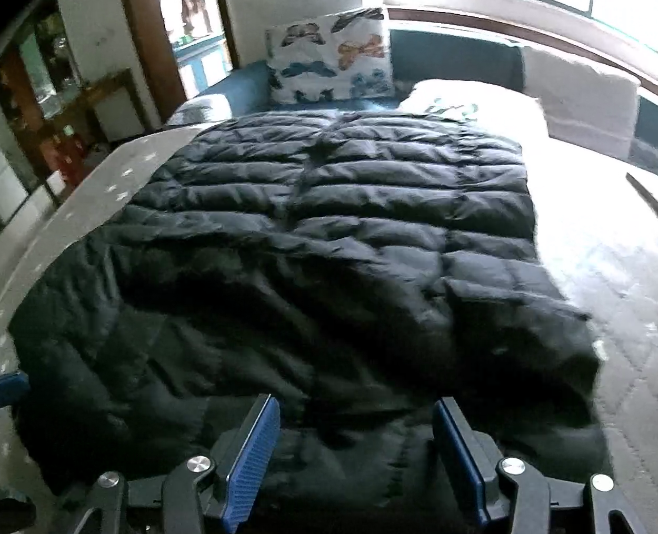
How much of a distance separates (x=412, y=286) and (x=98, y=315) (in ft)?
0.594

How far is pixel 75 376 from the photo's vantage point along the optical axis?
13.2cm

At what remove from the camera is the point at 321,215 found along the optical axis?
254 mm

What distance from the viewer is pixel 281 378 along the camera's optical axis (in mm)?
136

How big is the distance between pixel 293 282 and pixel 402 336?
5.7 cm

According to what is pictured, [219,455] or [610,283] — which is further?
[610,283]

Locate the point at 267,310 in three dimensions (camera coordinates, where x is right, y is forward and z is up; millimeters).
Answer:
(-30, 152, -20)

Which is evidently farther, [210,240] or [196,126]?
[196,126]

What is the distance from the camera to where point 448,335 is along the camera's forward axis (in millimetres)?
134

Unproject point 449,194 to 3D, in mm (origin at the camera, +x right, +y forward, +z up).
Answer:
(93, 241, 60)

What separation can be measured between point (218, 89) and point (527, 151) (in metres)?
1.234

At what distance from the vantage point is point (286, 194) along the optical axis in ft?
0.925

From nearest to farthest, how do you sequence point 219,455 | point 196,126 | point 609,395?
point 219,455 < point 609,395 < point 196,126

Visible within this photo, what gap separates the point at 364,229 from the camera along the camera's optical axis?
230mm

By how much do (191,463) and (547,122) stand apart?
61.25 inches

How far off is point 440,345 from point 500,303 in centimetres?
3.5

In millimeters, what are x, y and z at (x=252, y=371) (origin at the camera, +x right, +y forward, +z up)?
(-35, 137, -46)

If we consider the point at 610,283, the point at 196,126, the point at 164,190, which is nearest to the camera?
the point at 610,283

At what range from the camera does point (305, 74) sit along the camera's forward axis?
132.4 centimetres

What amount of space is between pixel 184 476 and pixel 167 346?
99 mm

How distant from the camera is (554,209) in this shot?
0.905 ft

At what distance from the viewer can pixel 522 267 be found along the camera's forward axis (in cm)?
16.8

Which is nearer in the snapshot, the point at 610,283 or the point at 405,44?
the point at 610,283
